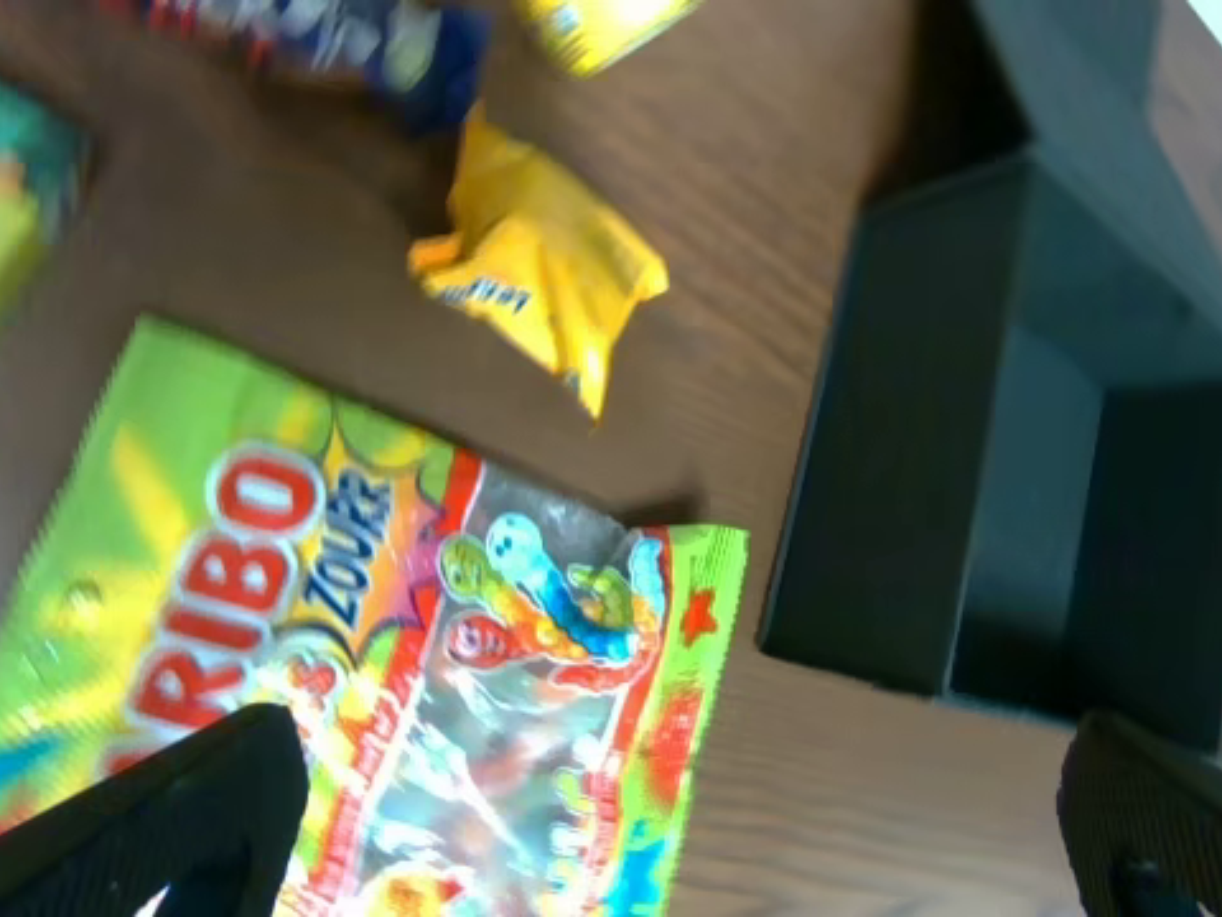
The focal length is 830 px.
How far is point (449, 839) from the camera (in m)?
0.218
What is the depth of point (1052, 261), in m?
0.332
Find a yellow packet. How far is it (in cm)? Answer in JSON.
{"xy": [543, 266], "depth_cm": 22.3}
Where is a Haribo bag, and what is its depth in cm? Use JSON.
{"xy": [294, 559], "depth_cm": 20.1}
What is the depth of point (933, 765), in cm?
35.9
